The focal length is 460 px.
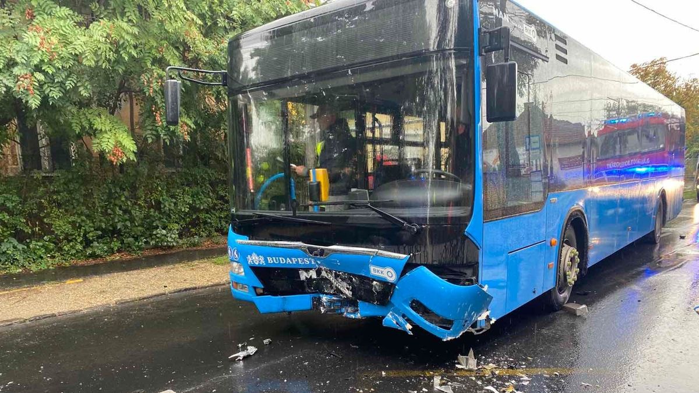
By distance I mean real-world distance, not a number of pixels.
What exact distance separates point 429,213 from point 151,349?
3.33 metres

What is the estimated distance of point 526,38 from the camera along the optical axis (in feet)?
14.4

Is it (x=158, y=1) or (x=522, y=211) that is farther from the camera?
(x=158, y=1)

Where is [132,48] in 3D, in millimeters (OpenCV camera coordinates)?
(-3347, -2291, 7094)

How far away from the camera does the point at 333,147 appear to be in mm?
4105

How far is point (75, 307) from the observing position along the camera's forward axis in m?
6.39

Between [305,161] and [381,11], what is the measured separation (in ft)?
4.74

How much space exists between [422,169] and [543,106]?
76.3 inches

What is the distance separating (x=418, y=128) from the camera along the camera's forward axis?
3621 millimetres

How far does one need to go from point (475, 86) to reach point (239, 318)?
13.3 feet

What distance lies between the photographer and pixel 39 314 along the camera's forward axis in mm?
6105

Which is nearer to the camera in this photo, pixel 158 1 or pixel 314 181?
pixel 314 181

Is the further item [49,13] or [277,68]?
[49,13]

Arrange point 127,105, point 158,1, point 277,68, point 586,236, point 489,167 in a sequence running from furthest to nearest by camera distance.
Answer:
point 127,105 → point 158,1 → point 586,236 → point 277,68 → point 489,167

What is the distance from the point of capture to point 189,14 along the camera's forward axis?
7586 millimetres

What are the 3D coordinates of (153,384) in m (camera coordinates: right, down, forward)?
(-1.68, 1.61, 3.93)

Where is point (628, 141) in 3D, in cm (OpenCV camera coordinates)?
(451, -89, 744)

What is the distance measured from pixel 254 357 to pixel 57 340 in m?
2.51

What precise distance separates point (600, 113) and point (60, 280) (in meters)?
8.89

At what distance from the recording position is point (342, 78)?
3.99 meters

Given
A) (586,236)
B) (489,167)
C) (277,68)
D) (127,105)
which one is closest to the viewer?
(489,167)

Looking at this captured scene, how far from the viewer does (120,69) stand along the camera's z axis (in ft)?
23.7

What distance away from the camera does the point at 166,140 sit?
337 inches
